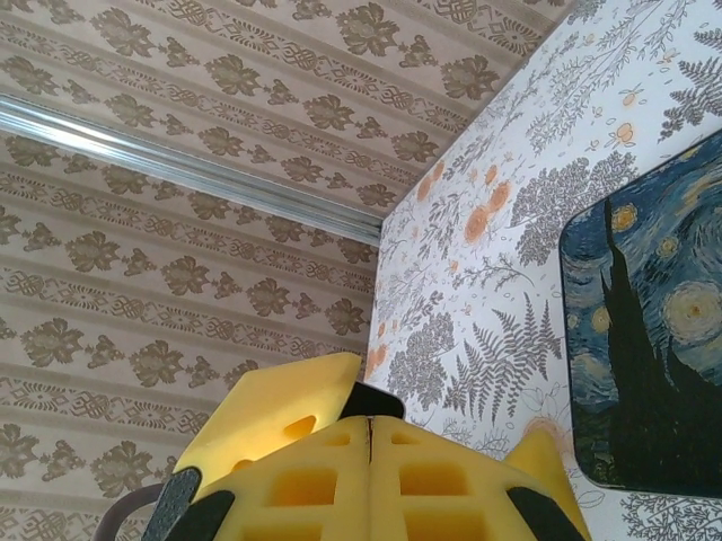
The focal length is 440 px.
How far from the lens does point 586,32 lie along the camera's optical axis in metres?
0.382

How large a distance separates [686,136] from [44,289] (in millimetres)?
749

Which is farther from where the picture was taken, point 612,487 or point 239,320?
point 239,320

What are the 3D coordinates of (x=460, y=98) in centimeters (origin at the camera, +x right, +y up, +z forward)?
(12.6, 22.4, 57.1)

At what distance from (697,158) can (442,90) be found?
1.429 ft

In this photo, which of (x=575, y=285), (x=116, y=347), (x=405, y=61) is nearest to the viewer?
(x=575, y=285)

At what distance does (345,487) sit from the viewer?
65mm

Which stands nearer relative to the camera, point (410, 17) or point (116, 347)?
point (410, 17)

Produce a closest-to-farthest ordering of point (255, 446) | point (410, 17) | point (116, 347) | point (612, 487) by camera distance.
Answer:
point (255, 446)
point (612, 487)
point (410, 17)
point (116, 347)

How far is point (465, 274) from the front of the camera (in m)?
0.464

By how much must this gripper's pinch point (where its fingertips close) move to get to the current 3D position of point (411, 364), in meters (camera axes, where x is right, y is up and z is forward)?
(0.054, -0.077, 0.431)

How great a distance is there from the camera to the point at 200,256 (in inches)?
28.45

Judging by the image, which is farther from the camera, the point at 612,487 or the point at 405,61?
the point at 405,61

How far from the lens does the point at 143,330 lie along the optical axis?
2.131 feet

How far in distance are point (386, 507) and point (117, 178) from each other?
79.4 centimetres

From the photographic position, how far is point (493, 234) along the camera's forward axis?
43.3 centimetres

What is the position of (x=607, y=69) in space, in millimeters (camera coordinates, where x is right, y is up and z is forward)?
(192, 159, 345)

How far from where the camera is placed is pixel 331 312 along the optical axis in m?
0.772

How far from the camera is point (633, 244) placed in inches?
7.45

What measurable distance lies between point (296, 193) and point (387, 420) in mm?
740

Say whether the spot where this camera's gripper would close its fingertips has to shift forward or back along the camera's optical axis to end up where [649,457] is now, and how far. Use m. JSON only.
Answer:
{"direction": "forward", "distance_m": 0.065}

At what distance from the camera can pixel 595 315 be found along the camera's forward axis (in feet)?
0.652

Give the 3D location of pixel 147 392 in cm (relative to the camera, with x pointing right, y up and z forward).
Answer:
(-30.9, -17.5, 62.2)

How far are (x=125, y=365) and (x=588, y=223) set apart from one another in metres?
0.629

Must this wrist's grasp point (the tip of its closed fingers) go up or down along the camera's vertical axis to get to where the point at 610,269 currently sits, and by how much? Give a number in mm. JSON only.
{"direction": "up", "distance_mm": 36}

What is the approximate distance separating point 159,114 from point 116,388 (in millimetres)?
407

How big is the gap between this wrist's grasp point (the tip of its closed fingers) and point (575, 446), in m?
0.138
